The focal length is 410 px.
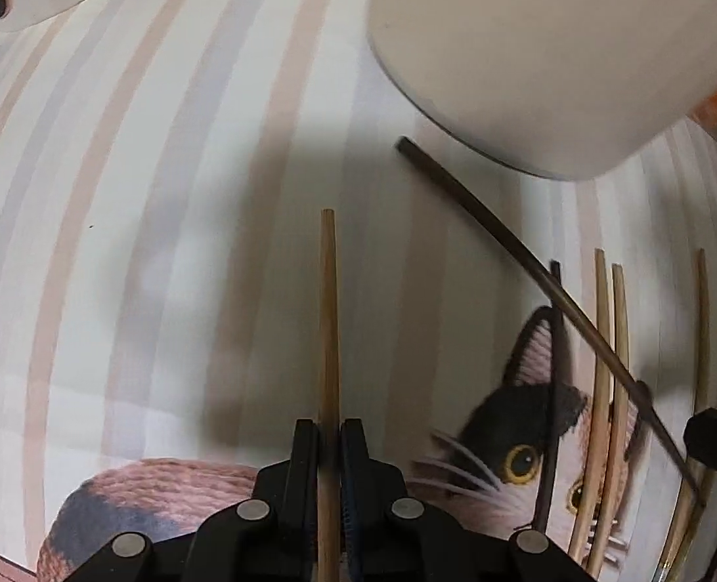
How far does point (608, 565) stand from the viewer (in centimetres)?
13.7

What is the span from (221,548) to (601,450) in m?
0.163

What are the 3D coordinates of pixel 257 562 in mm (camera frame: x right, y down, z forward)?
(-18, 49, 59)

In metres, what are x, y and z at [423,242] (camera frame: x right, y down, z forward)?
(0.025, -0.019, 0.154)

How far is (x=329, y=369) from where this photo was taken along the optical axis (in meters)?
0.129

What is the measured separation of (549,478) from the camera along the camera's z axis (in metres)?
0.142

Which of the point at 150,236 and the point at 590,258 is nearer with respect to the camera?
the point at 150,236

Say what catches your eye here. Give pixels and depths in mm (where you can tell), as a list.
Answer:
- light chopstick (328, 340): 133 mm
- white holder (571, 12)
- cat mat (532, 445): 144 mm

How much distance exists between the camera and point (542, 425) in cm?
14.6

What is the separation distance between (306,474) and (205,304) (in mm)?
77

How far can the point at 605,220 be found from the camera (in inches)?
6.79

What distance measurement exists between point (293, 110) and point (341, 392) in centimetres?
11.7

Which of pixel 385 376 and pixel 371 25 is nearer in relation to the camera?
pixel 385 376

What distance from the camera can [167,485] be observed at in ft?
0.395

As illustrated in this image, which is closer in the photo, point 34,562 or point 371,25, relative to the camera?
point 34,562

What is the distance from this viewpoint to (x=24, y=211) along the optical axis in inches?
5.17

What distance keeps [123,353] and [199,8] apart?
182 mm

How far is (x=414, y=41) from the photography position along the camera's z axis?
13.8cm
